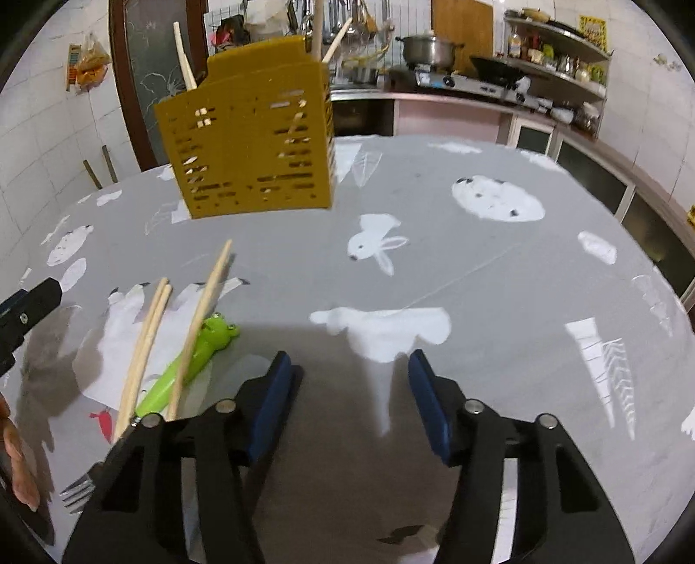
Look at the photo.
**Tell me how far into the scene the lime-green frog-headed utensil handle near (196, 358) sits, measured from the camera.
a) 7 cm
b) 23 cm
c) 12 cm
d) 44 cm**
c)

**Relative to the camera, is the mustard-yellow perforated plastic utensil holder near (250, 130) nearer than point (187, 347)?
a) Yes
b) No**
b)

**Estimate the camera's range to point (408, 405).
a) 12 cm
b) 24 cm
c) 99 cm
d) 48 cm**
a)

